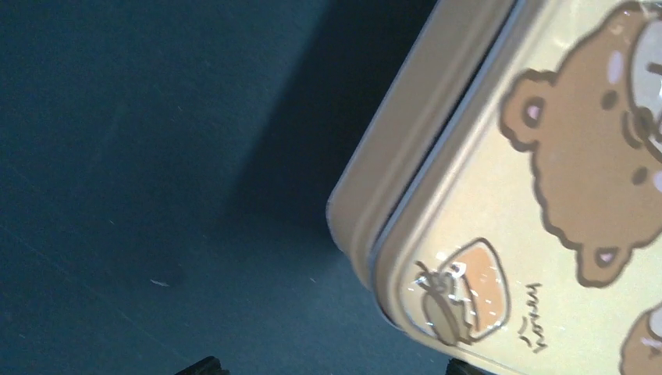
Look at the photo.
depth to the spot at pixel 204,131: 13 cm
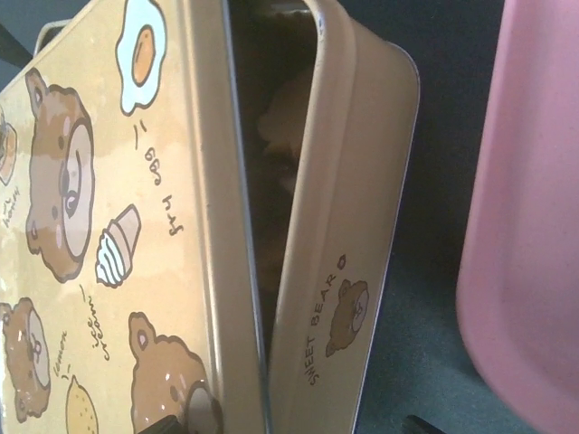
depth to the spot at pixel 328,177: 10 cm
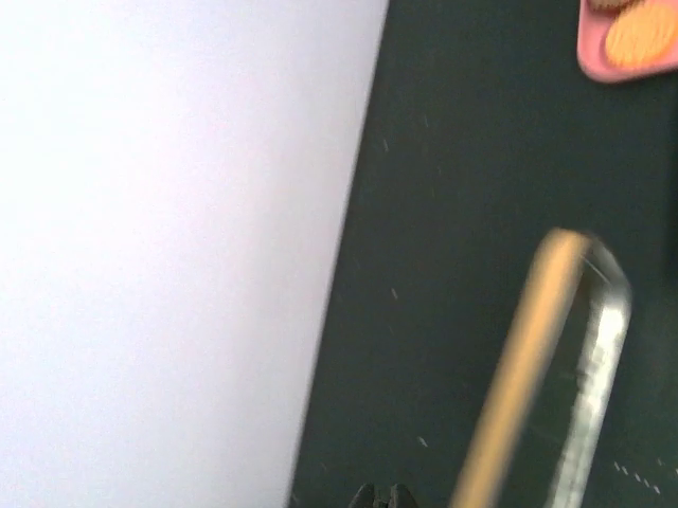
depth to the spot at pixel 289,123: 54 cm
